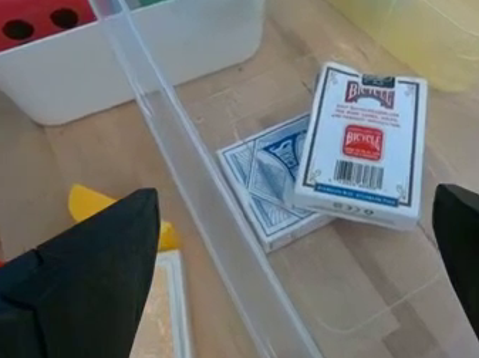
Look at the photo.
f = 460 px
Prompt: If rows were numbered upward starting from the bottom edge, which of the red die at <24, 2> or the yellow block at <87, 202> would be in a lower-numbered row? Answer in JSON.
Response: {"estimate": "the yellow block"}

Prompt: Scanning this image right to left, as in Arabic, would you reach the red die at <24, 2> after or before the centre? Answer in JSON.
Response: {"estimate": "after"}

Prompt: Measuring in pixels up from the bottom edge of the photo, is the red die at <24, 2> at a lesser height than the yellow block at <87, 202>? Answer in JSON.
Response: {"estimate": "no"}

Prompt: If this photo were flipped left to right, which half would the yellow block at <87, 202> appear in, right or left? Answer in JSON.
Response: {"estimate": "right"}

